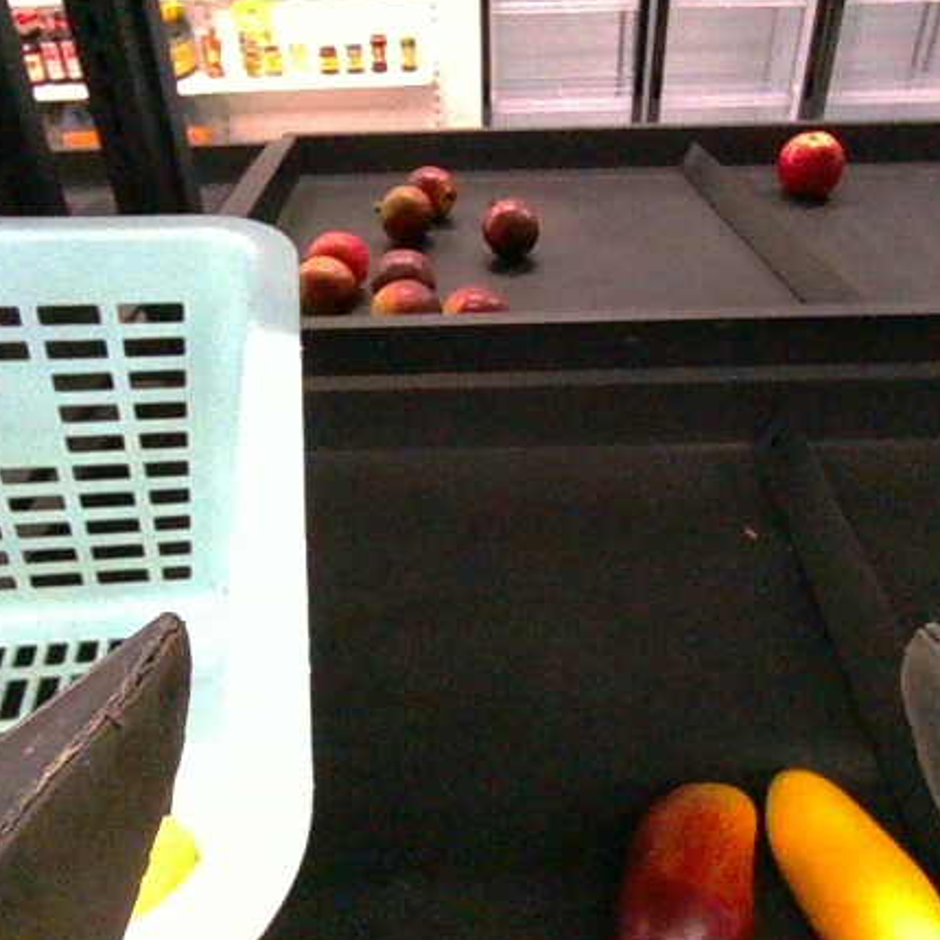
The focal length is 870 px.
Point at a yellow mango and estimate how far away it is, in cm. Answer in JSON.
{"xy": [860, 875], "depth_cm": 43.3}
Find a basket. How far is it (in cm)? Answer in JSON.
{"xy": [36, 468], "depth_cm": 39.0}
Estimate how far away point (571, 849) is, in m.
0.48
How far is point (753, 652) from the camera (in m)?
0.61
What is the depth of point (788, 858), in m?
0.46
